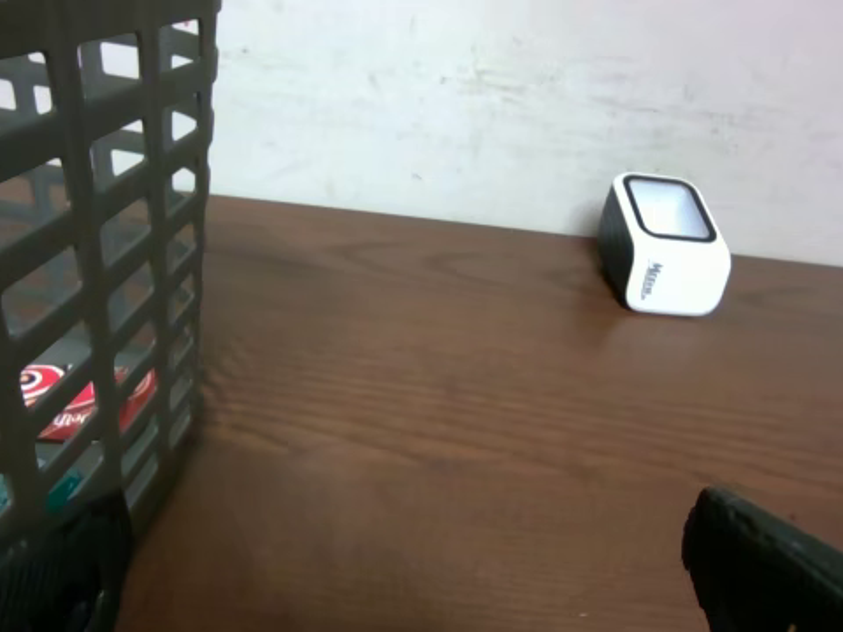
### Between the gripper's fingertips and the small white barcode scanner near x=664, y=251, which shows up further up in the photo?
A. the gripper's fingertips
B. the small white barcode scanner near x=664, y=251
B

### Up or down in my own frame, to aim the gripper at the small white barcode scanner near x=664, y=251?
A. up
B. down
B

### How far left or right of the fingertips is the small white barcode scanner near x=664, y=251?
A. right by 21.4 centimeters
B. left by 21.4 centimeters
A

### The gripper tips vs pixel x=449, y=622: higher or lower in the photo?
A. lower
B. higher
B

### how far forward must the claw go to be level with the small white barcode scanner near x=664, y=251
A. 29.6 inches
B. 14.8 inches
B

